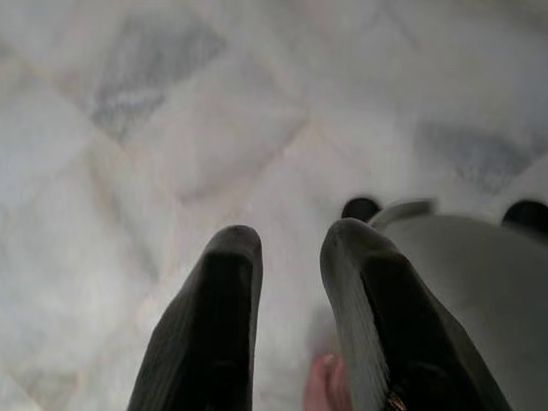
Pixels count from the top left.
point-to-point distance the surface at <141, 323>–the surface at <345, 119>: 48.9 centimetres
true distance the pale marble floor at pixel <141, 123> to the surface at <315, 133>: 29.4 centimetres
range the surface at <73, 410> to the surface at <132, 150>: 49.2 centimetres
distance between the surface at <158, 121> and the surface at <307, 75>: 25.8 centimetres
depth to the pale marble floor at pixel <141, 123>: 68.0 centimetres
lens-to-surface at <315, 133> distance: 64.4 centimetres
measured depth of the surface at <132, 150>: 68.4 centimetres
